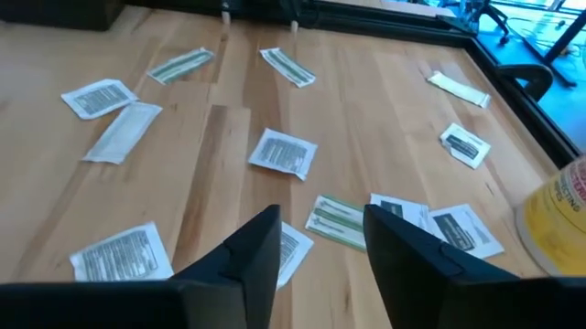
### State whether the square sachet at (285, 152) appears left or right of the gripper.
left

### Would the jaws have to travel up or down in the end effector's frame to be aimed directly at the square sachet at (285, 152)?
down

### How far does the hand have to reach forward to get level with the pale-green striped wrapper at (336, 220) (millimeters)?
130 millimeters

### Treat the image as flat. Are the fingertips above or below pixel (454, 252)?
above

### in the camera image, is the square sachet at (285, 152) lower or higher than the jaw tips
higher

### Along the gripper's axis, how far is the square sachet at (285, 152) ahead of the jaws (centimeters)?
19 centimeters

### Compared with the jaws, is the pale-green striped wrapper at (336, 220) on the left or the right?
right

